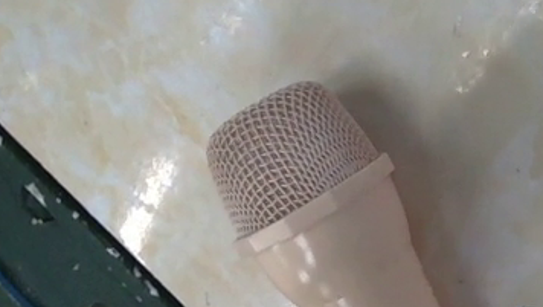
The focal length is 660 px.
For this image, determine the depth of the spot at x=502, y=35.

about 17.3 cm

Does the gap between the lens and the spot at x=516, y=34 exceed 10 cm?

yes

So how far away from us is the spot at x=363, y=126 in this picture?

about 20.0 cm

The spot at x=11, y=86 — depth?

about 28.1 cm

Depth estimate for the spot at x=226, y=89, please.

about 22.4 cm

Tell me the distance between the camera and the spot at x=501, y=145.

about 17.9 cm

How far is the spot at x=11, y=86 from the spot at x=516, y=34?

about 20.2 cm

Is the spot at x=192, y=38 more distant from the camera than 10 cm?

yes

